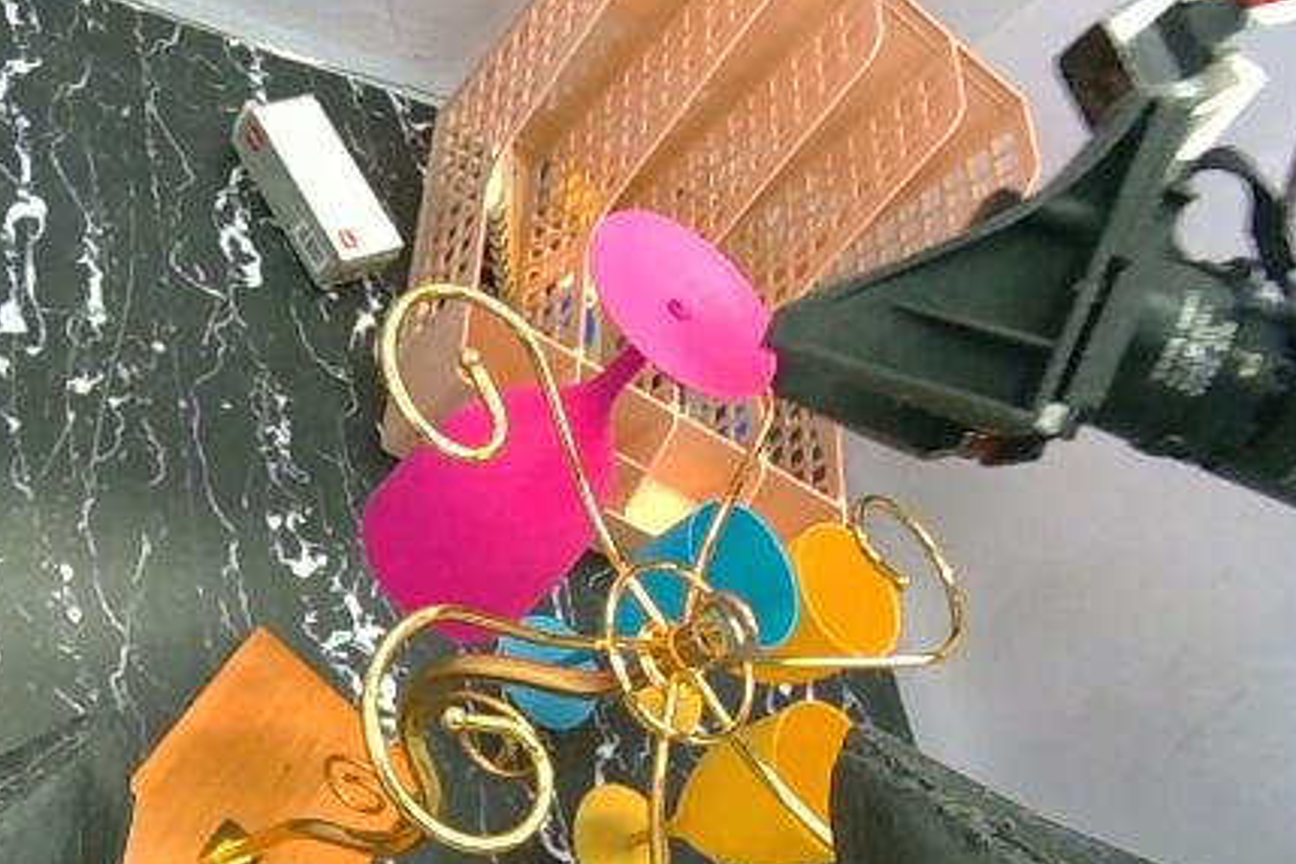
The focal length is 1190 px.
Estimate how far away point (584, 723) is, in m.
0.743
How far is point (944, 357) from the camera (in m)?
0.348
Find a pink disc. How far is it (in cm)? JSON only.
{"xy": [675, 294], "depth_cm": 38.4}
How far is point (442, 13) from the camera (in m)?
0.836
